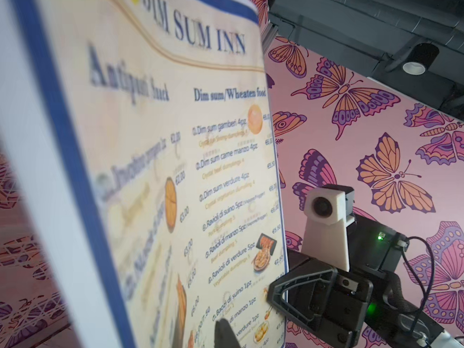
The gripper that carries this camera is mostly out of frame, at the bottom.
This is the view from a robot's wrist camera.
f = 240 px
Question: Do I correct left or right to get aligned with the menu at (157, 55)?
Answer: left

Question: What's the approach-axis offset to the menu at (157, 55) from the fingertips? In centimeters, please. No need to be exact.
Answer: 4

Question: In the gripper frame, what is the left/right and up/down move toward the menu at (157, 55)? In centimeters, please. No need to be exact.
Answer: left by 1 / up by 9

